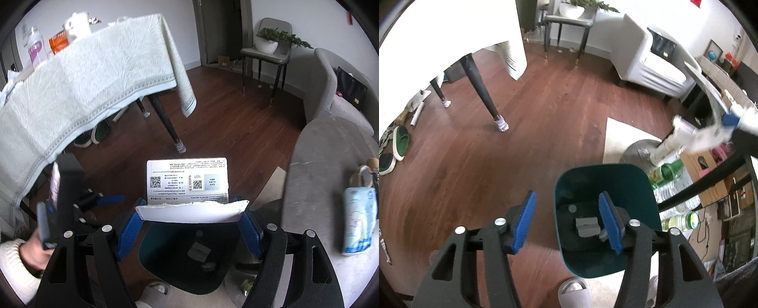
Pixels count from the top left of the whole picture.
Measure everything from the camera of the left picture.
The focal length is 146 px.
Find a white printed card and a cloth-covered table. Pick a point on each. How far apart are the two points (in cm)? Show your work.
White printed card: at (187, 182), depth ≈ 11.5 cm
Cloth-covered table: at (83, 83), depth ≈ 28.6 cm
Gap across the image ≈ 37.9 cm
Depth gap = 28.6 - 11.5 = 17.1 cm
Straight-line distance = sqrt(gap across the image^2 + depth gap^2) = sqrt(37.9^2 + 17.1^2) = 41.6 cm
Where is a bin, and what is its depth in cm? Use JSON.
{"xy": [156, 239], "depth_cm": 37.8}
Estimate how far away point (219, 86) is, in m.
1.37
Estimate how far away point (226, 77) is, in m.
1.52
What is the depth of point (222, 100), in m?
1.17
